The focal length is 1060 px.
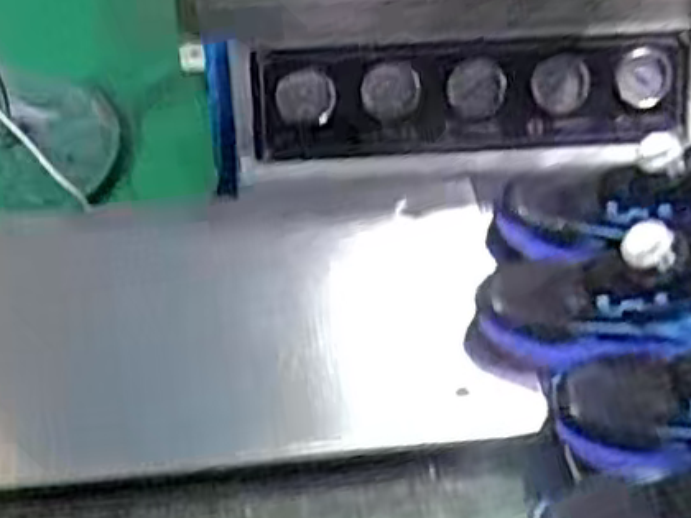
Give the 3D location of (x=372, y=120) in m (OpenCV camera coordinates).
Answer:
(0.025, -0.129, 0.979)

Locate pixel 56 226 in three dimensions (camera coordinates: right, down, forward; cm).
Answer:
(-23.4, -2.7, 83.9)

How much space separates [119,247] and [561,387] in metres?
0.363

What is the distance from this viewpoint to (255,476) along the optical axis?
71.9 centimetres

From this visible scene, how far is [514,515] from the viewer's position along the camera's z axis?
0.723 meters

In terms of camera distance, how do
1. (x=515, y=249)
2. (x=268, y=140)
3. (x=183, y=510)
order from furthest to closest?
(x=268, y=140), (x=515, y=249), (x=183, y=510)

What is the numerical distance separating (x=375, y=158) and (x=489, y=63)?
135 mm

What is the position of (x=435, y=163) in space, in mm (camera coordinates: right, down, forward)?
(83, -90, 1000)

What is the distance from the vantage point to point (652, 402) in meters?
0.696

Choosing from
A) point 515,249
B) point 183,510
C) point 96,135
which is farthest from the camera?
point 96,135

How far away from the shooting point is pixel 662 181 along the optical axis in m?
0.760

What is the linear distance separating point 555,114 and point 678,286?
0.328m

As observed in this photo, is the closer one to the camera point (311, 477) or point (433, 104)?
point (311, 477)

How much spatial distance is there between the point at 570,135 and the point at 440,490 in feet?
1.362

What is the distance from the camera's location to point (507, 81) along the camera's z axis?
983 millimetres

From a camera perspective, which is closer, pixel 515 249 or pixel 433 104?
pixel 515 249

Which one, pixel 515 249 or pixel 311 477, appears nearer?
pixel 311 477

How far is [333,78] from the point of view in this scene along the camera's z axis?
37.76 inches

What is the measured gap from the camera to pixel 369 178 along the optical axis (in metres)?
0.989

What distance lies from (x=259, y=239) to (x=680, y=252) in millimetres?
346

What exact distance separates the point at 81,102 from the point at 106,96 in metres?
0.073

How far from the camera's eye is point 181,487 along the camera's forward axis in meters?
0.710

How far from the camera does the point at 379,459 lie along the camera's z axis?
727 millimetres
